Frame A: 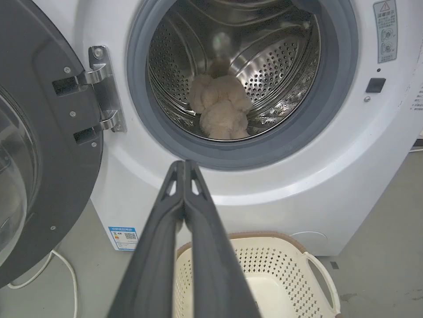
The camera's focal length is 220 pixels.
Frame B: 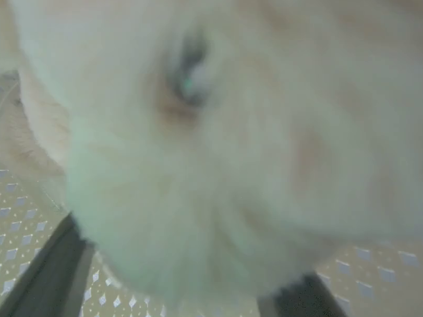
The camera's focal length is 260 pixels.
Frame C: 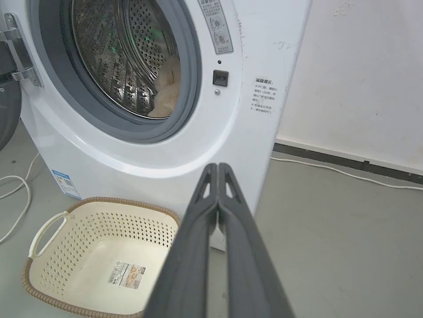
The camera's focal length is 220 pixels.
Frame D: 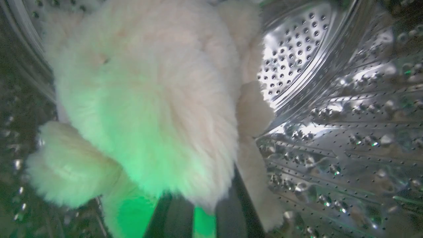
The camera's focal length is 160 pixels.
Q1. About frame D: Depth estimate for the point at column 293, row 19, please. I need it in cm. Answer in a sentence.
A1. Seen from the camera, the point at column 293, row 19 lies at a depth of 24.5 centimetres.

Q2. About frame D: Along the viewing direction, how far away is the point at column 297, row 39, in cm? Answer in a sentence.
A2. Relative to the camera, the point at column 297, row 39 sits at a depth of 25.7 centimetres.

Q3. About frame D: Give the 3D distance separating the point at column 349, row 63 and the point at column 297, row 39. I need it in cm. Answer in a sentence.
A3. Between the point at column 349, row 63 and the point at column 297, row 39, the distance is 10.2 centimetres.

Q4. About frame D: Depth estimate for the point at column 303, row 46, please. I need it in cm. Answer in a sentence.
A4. The camera sees the point at column 303, row 46 at a depth of 26.2 centimetres.

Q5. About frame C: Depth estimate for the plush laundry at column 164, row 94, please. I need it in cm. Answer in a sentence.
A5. The plush laundry at column 164, row 94 is at a depth of 62.1 centimetres.

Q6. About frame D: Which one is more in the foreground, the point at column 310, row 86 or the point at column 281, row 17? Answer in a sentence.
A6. Comparing the point at column 310, row 86 with the point at column 281, row 17, the nearer to the camera is the point at column 281, row 17.

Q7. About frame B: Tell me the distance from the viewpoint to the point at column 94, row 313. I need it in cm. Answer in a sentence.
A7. Looking through the camera, the point at column 94, row 313 is about 16.2 centimetres away.

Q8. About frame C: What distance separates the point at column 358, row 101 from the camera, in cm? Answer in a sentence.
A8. The point at column 358, row 101 has a depth from the camera of 73.4 centimetres.

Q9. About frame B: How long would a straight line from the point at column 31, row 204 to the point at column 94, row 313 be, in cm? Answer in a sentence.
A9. The 3D distance between the point at column 31, row 204 and the point at column 94, row 313 comes to 9.3 centimetres.

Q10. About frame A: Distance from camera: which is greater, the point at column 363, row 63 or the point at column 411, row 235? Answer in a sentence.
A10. Of the point at column 363, row 63 and the point at column 411, row 235, the one sitting further away is the point at column 411, row 235.

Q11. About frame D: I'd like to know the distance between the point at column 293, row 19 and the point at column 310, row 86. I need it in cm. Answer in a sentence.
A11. The vector from the point at column 293, row 19 to the point at column 310, row 86 has a length of 11.6 centimetres.

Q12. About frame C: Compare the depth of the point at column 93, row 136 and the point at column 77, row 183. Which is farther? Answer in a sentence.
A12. Comparing how far the point at column 93, row 136 and the point at column 77, row 183 are from the camera, the farther is the point at column 77, row 183.

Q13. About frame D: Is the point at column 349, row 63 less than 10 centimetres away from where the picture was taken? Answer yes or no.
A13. No.

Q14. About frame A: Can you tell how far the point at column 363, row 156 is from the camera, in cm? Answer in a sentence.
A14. The depth of the point at column 363, row 156 is 39.0 centimetres.

